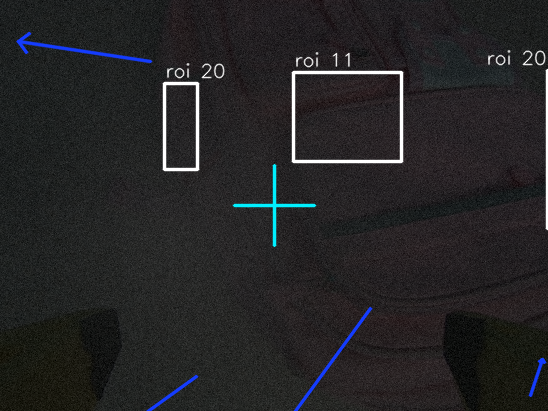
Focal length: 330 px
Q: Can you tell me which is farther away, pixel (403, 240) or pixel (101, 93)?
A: Pixel (101, 93).
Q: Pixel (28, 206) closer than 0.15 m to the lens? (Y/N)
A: N.
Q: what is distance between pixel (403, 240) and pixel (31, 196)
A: 0.294 m.
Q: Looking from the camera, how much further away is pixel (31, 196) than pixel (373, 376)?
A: 0.073 m.
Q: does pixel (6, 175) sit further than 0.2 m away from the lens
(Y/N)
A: Y.
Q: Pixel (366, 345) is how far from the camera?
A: 0.194 m.
